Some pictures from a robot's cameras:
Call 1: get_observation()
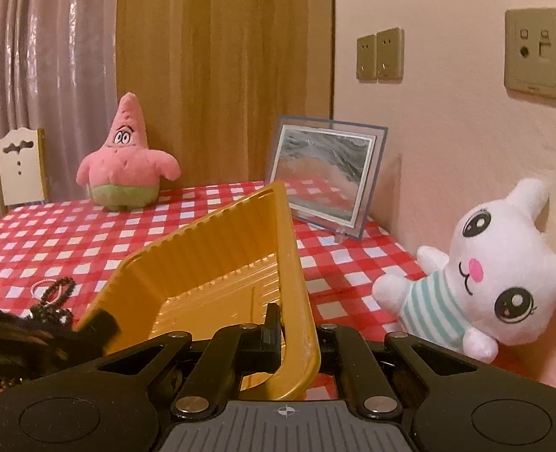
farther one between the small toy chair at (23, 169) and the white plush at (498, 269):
The small toy chair.
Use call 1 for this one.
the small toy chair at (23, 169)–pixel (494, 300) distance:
187.7 cm.
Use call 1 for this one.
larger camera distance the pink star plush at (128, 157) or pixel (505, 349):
The pink star plush at (128, 157).
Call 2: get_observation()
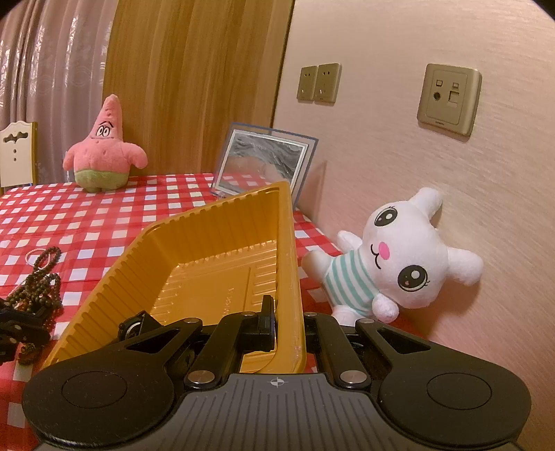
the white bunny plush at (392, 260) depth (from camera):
23.6 cm.
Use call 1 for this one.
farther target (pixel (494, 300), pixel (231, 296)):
Pixel (231, 296).
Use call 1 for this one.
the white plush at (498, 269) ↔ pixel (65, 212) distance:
79.0 cm.
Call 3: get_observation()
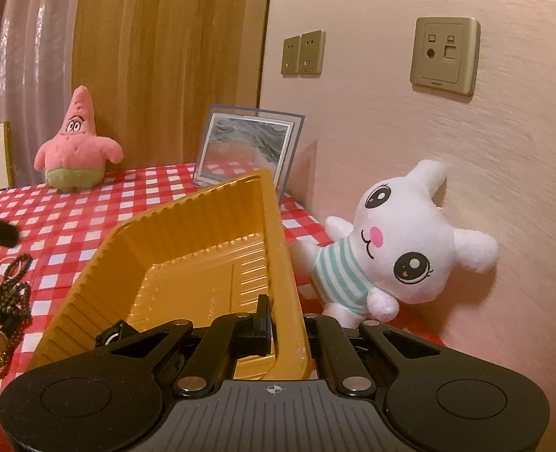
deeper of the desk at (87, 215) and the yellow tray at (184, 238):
The desk.
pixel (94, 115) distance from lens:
56.1 cm.
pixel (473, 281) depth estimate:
22.7 cm.
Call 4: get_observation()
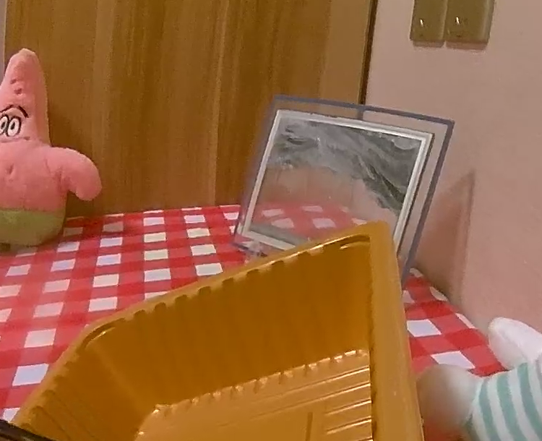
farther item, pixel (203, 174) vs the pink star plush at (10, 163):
Pixel (203, 174).
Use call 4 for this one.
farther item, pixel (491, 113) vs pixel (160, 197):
Pixel (160, 197).
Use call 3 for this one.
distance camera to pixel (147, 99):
60.4 cm.
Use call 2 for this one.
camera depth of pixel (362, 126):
39.0 cm.
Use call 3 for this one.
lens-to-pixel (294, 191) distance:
58.7 cm.
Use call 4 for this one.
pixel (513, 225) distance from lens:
41.6 cm.
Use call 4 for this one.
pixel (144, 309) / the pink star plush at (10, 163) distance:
39.3 cm.
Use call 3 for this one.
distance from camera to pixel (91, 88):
52.6 cm.
